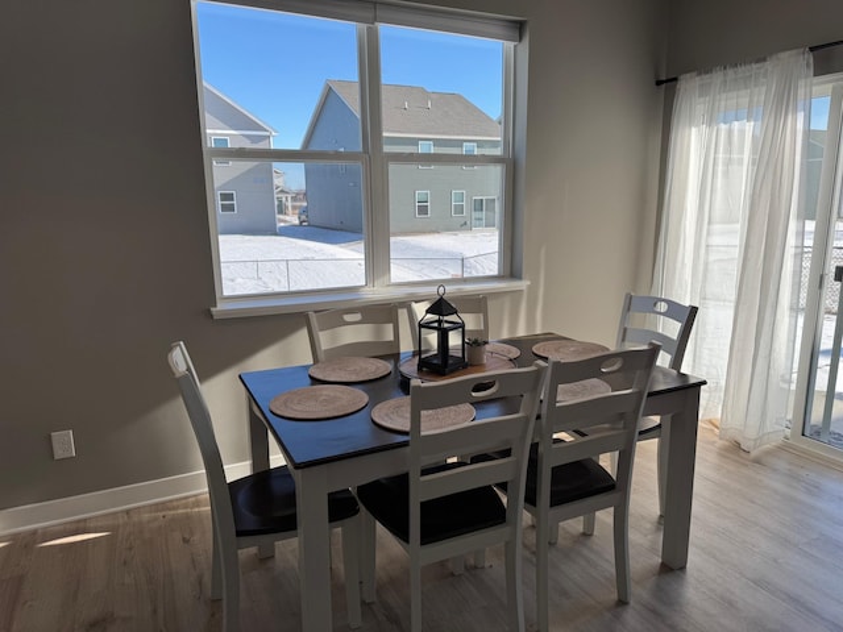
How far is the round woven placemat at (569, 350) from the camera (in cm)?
239.1
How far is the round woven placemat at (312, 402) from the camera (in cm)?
183.1
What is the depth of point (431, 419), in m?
1.71
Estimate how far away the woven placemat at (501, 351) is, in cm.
239.5
